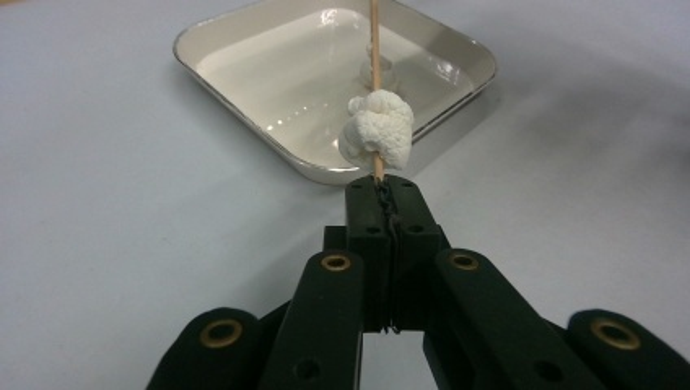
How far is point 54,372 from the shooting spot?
0.118m

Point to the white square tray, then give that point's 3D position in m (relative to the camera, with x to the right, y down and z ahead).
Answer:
[244,77], at (-0.061, -0.072, 0.215)

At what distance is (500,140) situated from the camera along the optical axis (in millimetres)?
198

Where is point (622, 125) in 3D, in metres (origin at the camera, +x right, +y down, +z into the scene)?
(0.168, -0.042, 0.213)

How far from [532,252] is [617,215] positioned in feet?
0.179

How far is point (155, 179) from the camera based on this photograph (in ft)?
0.551

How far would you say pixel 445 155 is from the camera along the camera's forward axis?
0.188 metres

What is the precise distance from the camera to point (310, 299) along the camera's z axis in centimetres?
6.2

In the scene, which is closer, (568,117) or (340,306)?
(340,306)

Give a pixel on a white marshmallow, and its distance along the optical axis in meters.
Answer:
(376,129), 0.111 meters

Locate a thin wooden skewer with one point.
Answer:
[375,41]

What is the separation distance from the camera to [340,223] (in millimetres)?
159

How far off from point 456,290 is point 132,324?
12.1 centimetres

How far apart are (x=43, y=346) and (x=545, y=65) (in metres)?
0.311

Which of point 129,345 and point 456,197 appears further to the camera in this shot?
point 456,197

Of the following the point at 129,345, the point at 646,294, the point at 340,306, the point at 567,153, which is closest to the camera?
the point at 340,306

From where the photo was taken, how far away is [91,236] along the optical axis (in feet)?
0.487

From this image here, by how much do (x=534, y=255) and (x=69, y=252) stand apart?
19.7 centimetres

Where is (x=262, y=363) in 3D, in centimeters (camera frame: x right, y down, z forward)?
(-1.3, 2.7, 5.7)

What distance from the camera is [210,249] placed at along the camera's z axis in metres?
0.148
